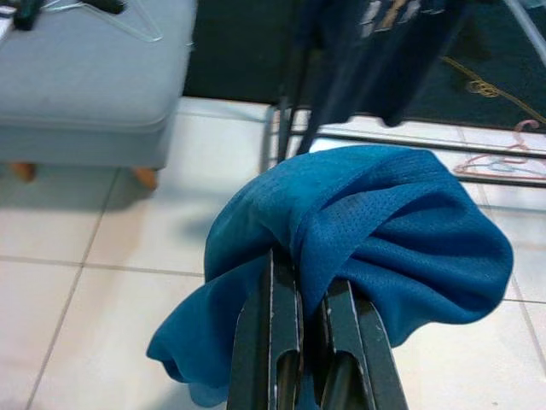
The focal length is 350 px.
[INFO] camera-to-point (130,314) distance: 30 inches
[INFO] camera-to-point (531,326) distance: 34 inches
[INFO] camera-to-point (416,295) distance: 4 inches
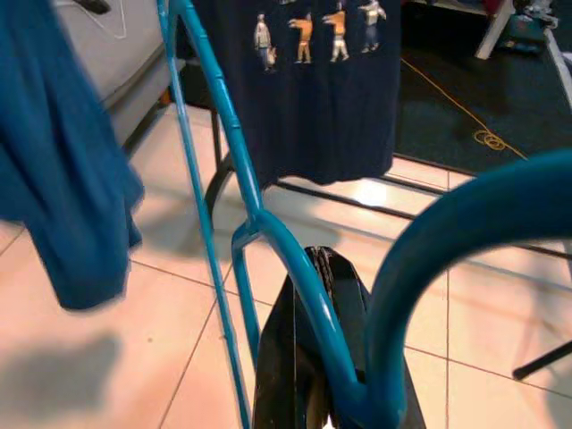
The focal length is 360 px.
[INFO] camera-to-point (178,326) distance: 32 inches
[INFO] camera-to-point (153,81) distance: 38 inches
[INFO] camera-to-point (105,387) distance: 29 inches
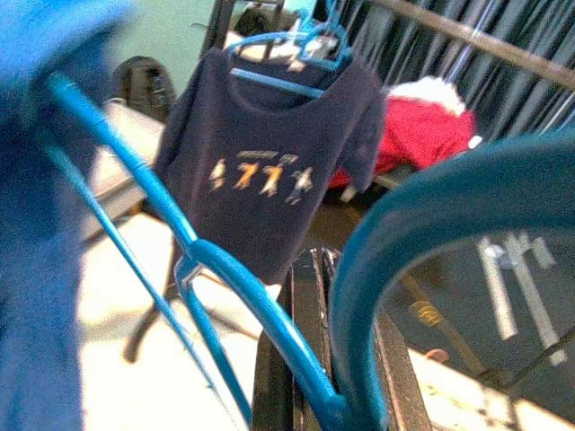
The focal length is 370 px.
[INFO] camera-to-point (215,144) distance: 24 inches
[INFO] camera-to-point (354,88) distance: 23 inches
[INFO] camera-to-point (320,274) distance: 3 inches
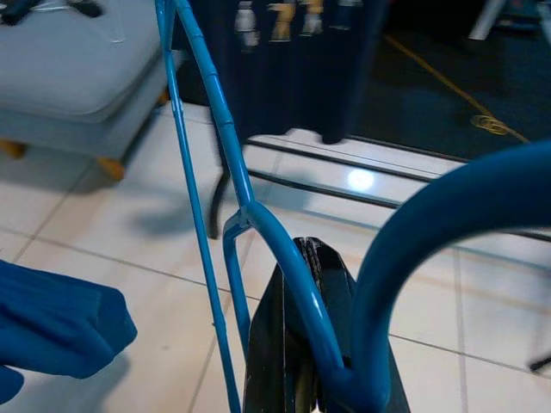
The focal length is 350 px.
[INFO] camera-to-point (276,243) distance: 3 inches
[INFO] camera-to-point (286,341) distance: 3 inches
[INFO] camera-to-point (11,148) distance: 40 inches
